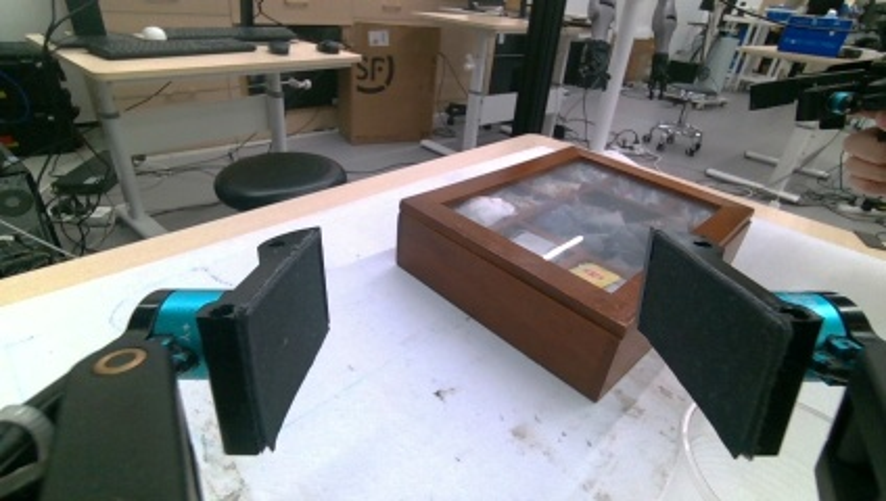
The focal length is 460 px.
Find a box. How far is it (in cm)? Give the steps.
Position in the image: (385, 88)
Endpoints: (339, 81), (433, 88)
Span in pixels = √((433 − 339)² + (88 − 81)²) = 94 px
Real span ≈ 53.7 cm
Distance from the camera = focal length × real span / span in pixels = 460 × 53.7 / 94 = 262.8 cm
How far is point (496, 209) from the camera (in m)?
0.375
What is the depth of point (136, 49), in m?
1.230
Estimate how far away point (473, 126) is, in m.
2.362
